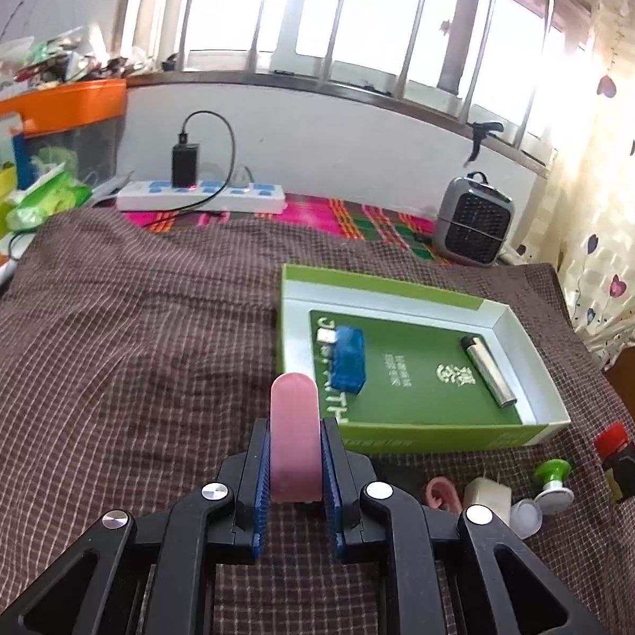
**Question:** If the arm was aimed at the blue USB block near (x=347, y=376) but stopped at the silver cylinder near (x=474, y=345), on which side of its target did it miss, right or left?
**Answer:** right

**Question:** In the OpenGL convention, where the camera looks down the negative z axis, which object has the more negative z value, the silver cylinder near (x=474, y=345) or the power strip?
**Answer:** the power strip

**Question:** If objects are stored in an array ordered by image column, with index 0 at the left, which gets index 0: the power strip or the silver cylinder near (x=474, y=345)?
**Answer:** the power strip

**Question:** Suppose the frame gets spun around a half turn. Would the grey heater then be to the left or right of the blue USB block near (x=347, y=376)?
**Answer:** left

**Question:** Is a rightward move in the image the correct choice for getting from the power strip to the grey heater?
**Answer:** yes

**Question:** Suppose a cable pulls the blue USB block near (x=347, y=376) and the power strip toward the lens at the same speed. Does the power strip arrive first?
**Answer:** no

